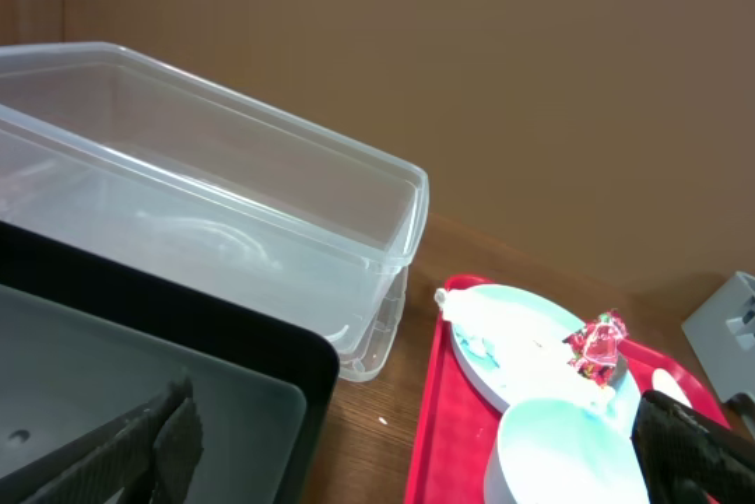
**what's the side-to-side gap from the fingers to the black tray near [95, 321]
Use millimeters. Digits only. Use signs: + is right.**
-200

**How far forward of the tool tip is the black tray, along the tool axis? Use millimeters. Digits only.**
162

